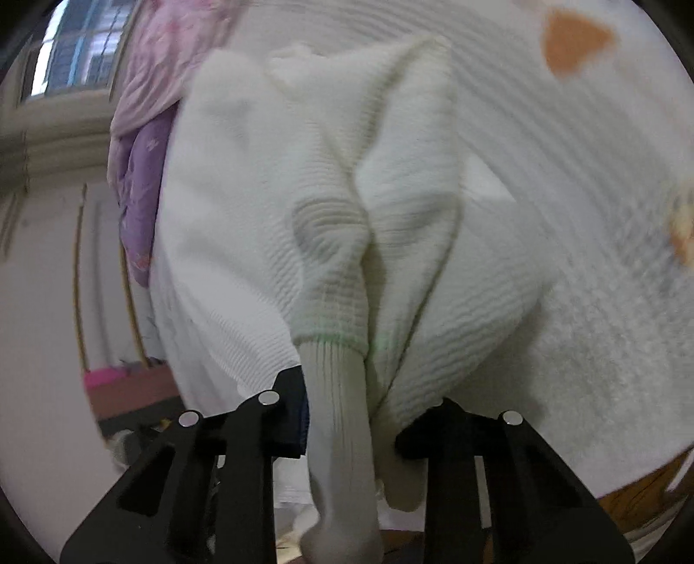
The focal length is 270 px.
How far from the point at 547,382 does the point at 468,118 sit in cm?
14.3

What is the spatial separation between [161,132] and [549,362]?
79.0cm

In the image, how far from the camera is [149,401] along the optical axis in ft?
3.537

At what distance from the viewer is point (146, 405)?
1.052 meters

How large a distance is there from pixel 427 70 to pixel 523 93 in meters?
0.059

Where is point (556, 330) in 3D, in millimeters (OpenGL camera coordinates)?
(102, -23, -100)

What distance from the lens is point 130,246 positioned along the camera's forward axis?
801mm

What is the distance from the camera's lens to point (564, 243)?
0.306ft

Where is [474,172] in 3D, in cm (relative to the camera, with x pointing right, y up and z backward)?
(6.2, 5.4, -11.2)

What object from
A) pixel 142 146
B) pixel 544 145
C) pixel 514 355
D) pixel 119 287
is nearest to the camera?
pixel 544 145

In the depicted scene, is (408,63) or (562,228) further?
(408,63)

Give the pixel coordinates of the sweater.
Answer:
(304,195)

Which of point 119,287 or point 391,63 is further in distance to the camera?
point 119,287

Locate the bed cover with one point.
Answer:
(585, 282)

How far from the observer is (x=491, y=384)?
0.403 ft

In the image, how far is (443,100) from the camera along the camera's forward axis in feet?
0.382

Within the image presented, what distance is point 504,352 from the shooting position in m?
0.118

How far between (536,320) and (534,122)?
99 millimetres

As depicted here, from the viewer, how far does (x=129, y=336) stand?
1458 millimetres

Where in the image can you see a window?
(74, 57)
